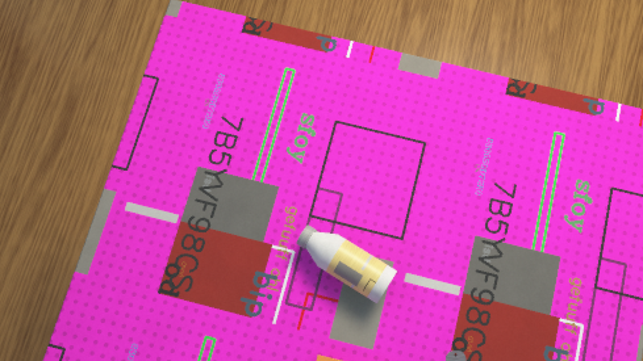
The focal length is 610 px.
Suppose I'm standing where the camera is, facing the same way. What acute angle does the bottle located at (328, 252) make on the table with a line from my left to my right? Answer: about 33°
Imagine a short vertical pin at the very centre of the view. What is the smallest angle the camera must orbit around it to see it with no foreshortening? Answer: about 74°
